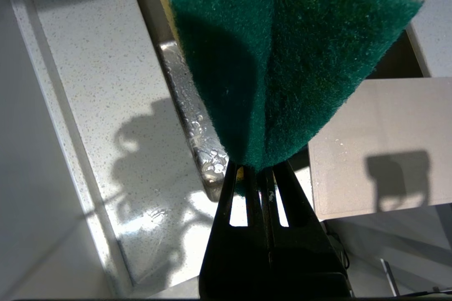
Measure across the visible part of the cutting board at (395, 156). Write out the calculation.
True size ≈ 21.8 cm
Edges: (385, 79), (403, 208)
Size in the image = √((403 - 385)² + (208 - 79)²) = 130 px
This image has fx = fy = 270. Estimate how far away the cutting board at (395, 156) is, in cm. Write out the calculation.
Depth = focal length · true size / size in the image = 270 · 21.8 / 130 = 45.3 cm
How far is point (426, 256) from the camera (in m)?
0.722
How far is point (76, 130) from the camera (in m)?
0.410
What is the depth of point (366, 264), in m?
1.048
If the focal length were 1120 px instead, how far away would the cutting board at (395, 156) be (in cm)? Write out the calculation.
Depth = focal length · true size / size in the image = 1120 · 21.8 / 130 = 187.8 cm
